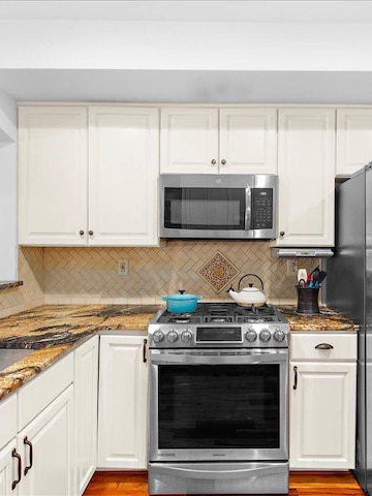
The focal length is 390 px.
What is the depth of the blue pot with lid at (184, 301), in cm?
242.2
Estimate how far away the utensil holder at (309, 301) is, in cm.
251.4
